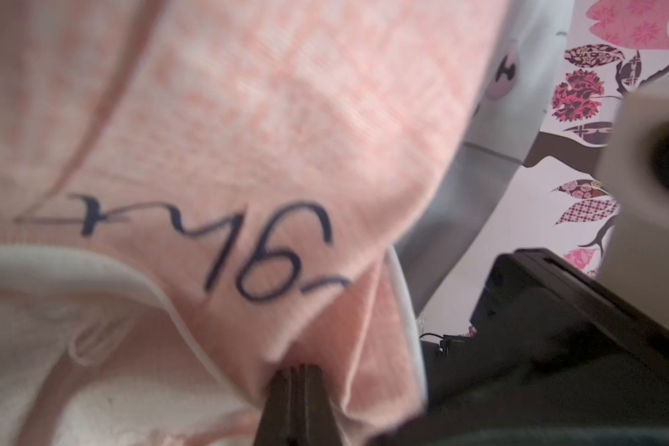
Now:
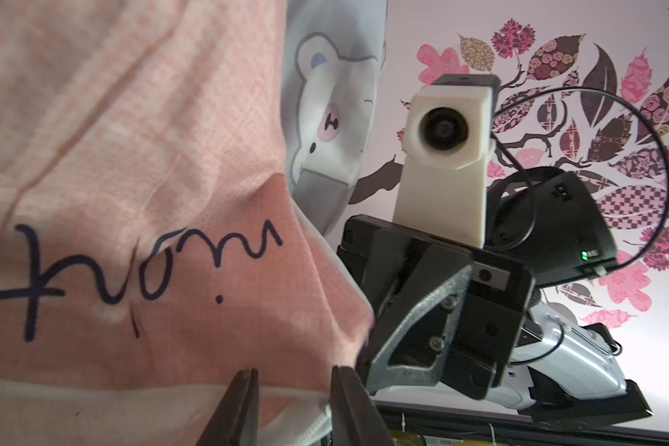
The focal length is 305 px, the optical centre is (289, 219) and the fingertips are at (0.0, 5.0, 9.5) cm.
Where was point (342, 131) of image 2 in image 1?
[520, 83]
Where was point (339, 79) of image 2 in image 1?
[525, 0]
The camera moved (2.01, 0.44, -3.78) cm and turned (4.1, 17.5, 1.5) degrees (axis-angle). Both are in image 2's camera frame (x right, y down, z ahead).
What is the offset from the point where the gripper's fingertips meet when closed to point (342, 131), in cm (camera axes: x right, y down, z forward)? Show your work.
Match in image 1: (520, 83)
Lens distortion: small
Corrected for the turn = (520, 83) rotated by (-4.1, -17.5, -1.5) degrees = (391, 123)
Parallax in x = 391 − 342 = 49 px
Pixels from centre = 391 − 289 = 102 px
Depth = (focal length × move right − pixels from centre × move ahead) ÷ parallax = (305 × 2.01 − 102 × (-3.78)) ÷ 49 = (613.05 − (-385.56)) ÷ 49 = 998.61 ÷ 49 = 20.4 cm
Right of the camera ≈ 3.6 cm
Down from the camera ≈ -5.5 cm
From the fingertips = (right, down, depth) − fingertips = (3.6, -5.5, 20.4) − (0.0, 5.0, 9.5) = (3.6, -10.5, 10.9) cm
Is that point where the fingertips would close? no
